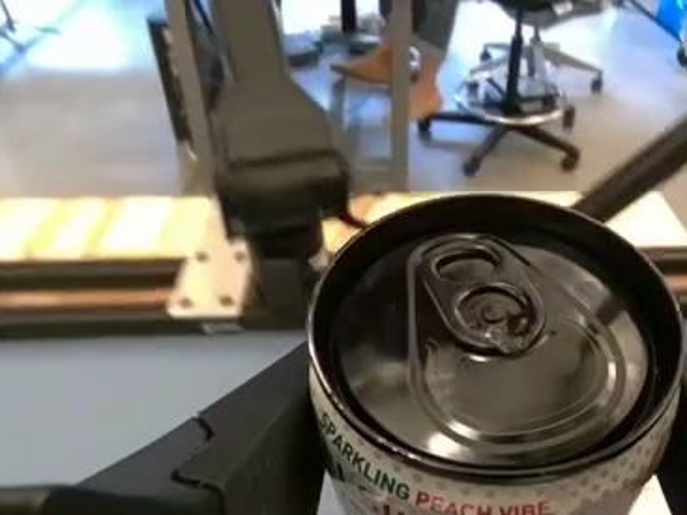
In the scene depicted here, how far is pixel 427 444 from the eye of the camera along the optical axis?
3.01 inches

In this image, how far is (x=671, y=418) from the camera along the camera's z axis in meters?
0.078

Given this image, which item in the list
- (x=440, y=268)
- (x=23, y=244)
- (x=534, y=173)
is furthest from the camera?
(x=534, y=173)

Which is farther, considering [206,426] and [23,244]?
[23,244]

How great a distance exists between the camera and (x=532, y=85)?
2770 mm

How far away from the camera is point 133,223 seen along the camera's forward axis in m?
0.596

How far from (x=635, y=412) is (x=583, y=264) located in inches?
1.03

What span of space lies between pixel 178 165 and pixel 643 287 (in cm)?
249.5

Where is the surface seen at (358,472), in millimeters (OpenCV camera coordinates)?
(2, 29, 81)

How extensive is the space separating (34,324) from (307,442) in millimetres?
435

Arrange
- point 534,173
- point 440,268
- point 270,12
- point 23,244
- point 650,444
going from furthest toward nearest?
point 534,173 → point 23,244 → point 270,12 → point 440,268 → point 650,444

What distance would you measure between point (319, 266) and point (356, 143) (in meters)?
1.985

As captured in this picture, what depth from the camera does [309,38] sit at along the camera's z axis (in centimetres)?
289.6

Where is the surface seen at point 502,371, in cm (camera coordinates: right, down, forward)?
(2.2, 1.6, 8.2)

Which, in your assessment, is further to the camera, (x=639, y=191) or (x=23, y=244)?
(x=23, y=244)

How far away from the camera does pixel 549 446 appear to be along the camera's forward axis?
7.5cm

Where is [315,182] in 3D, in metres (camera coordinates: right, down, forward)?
(-0.016, -0.047, 0.386)

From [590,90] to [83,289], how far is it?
9.619ft

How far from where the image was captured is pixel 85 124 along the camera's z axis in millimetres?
2790

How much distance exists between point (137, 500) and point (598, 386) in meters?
0.059

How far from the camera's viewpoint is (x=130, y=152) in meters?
2.564

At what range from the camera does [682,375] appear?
81 mm
